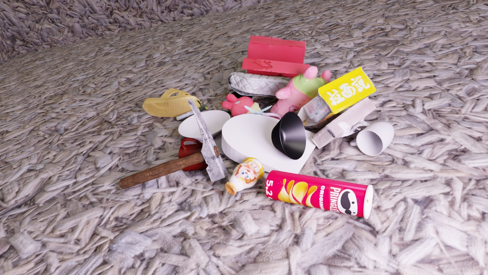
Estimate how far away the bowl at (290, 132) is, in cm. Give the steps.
Opposite edges: (290, 111), (290, 158)
Physical size across the view ≈ 12.2 cm
Apparent size = 158 - 111 = 47 px
Focal length ≈ 350 px
Distance = focal length * physical size / apparent size = 350 * 12.2 / 47 = 90.9 cm
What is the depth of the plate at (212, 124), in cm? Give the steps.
Opposite edges: (182, 136), (227, 112)
Physical size across the view ≈ 16.6 cm
Apparent size = sqrt((227 - 182)^2 + (136 - 112)^2) = 51 px
Distance = focal length * physical size / apparent size = 350 * 16.6 / 51 = 113.9 cm
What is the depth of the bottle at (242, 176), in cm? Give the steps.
Opposite edges: (228, 192), (259, 161)
Physical size across the view ≈ 11.0 cm
Apparent size = sqrt((259 - 228)^2 + (192 - 161)^2) = 44 px
Distance = focal length * physical size / apparent size = 350 * 11.0 / 44 = 87.5 cm
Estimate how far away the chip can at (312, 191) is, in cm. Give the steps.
Opposite edges: (265, 184), (372, 202)
Physical size across the view ≈ 23.7 cm
Apparent size = sqrt((372 - 265)^2 + (202 - 184)^2) = 109 px
Distance = focal length * physical size / apparent size = 350 * 23.7 / 109 = 76.1 cm
